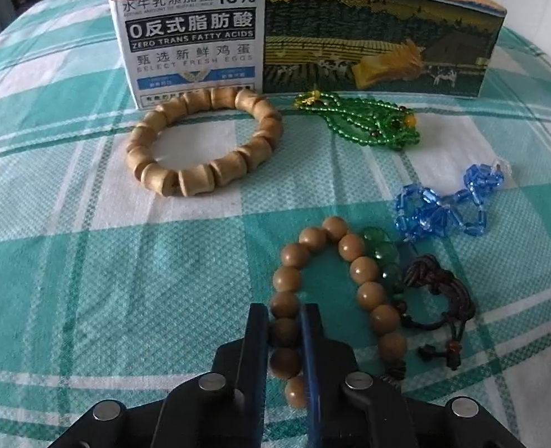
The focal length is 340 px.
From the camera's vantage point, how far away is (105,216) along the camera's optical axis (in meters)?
0.16

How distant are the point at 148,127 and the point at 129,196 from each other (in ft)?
0.14

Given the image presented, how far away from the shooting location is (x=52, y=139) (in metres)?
0.19

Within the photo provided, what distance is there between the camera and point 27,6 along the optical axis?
4.351 feet

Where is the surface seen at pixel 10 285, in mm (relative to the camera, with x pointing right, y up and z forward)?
(-128, -29, 129)

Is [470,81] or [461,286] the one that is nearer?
[461,286]

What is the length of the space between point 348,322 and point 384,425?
0.07 metres

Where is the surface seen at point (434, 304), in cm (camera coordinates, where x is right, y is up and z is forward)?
(6.8, -3.5, 13.4)

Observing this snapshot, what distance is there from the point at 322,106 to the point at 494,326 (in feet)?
0.51

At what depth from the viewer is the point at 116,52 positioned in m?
0.27

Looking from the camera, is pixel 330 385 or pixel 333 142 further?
pixel 333 142

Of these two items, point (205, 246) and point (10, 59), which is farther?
point (10, 59)

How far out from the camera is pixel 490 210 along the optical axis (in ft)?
0.56

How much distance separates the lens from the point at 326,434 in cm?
6.5

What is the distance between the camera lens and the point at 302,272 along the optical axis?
5.58 inches

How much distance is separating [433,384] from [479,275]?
0.200 feet

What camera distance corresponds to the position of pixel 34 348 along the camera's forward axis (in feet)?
0.37
